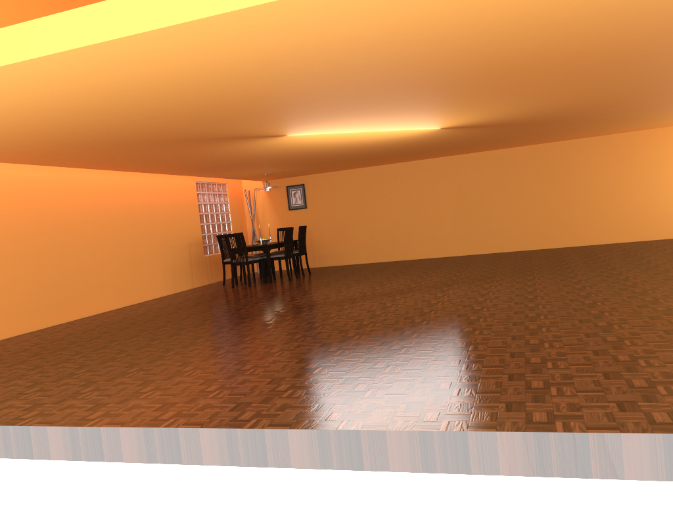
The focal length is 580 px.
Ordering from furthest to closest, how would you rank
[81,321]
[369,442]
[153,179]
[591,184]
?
[591,184]
[153,179]
[81,321]
[369,442]

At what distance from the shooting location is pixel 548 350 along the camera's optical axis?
3228mm

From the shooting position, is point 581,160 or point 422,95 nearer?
point 422,95

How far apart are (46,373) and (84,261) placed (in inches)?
130

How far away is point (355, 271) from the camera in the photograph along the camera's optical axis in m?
9.12

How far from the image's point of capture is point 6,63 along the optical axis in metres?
2.70

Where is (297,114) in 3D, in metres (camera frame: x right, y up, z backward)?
(-0.31, 1.11, -4.67)

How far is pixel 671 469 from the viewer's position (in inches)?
78.2

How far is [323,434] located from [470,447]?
588mm

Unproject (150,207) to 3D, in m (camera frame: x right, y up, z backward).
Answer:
(-2.67, 0.65, -8.38)

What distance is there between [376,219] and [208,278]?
3.10 meters

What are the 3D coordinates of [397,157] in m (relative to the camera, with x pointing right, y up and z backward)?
(0.96, 1.50, -9.18)

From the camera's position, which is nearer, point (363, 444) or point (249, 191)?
point (363, 444)

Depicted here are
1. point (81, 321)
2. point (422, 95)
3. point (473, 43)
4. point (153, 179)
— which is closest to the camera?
point (473, 43)

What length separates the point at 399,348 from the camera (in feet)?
12.0

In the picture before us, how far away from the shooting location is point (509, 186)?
9.69m

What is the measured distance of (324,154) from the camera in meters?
7.67

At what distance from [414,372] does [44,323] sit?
16.1 feet

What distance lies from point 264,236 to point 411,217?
2.84 m

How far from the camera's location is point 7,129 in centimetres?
410

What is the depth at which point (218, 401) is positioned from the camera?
2921 mm

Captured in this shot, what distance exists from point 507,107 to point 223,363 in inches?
140

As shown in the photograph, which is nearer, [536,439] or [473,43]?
[536,439]
